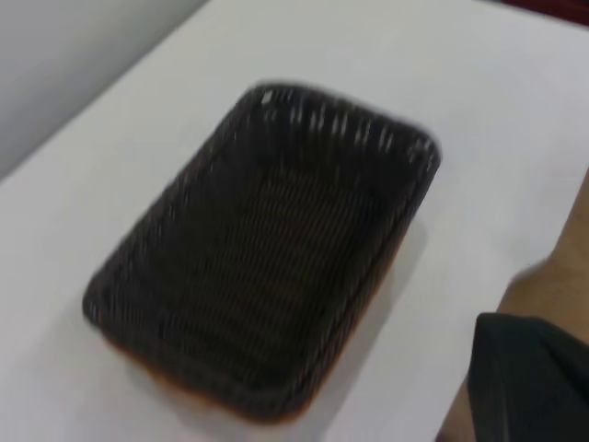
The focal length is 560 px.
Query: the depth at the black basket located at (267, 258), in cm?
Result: approximately 58.4 cm
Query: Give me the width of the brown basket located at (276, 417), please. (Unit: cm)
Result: approximately 22.3 cm
